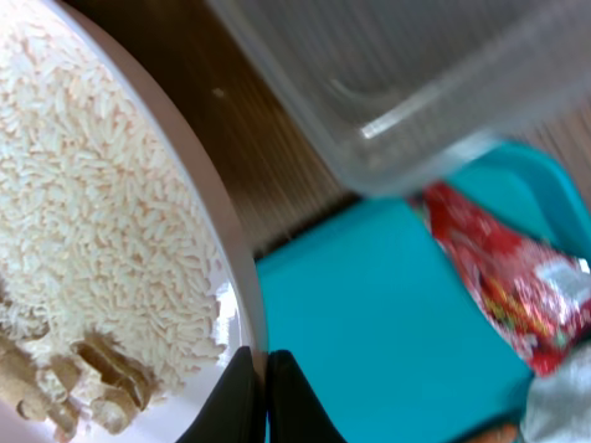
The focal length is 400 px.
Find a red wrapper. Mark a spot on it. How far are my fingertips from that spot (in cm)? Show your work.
Where the fingertips would meet: at (261, 367), depth ≈ 9.5 cm
Red wrapper: at (538, 295), depth ≈ 23.9 cm
Ahead = object depth − fingertip depth = 23.9 − 9.5 = 14.4 cm
Right of the fingertips ≈ 16.4 cm
Down from the fingertips ≈ 0.9 cm
Total distance = √(ahead² + right² + down²) = √(14.4² + 16.4² + 0.9²) = 21.8 cm
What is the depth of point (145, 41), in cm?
24.1
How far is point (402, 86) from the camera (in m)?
0.227
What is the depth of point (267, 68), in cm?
23.5
